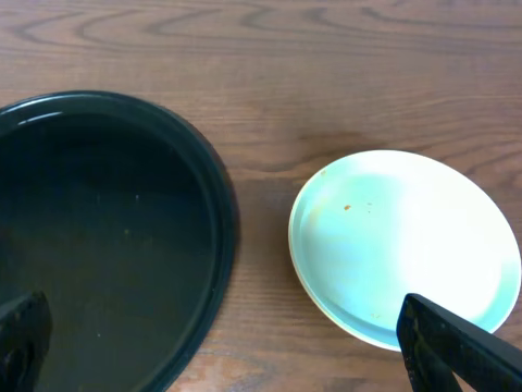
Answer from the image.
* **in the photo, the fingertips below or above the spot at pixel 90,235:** below
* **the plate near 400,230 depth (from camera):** 33.0 centimeters
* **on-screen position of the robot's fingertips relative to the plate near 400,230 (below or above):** below
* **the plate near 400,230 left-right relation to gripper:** right
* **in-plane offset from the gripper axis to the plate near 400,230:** right by 16.8 centimeters and down by 9.6 centimeters
